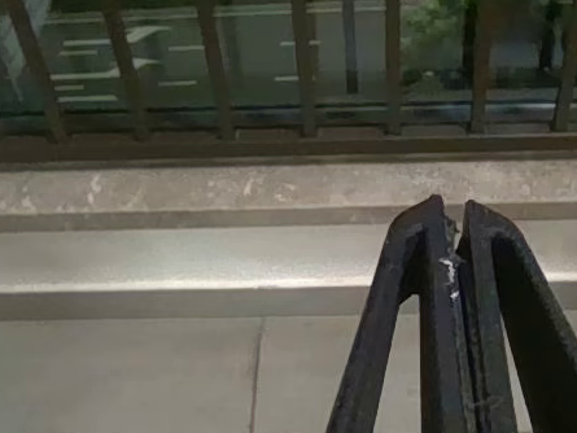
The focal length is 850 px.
How much distance separates the camera from the spot at (510, 200) in inches? Digits only.
47.2

please estimate depth for the spot at (204, 42)
Use inches. Digits only.
46.9

What depth does the camera see the spot at (540, 33) at in inches? Digits only.
45.5

More than 93 inches between the camera and the spot at (88, 157)? Reply YES or NO.
NO.

Find the distance between the spot at (227, 47) and the camera. Use inches. Digits only.
47.6

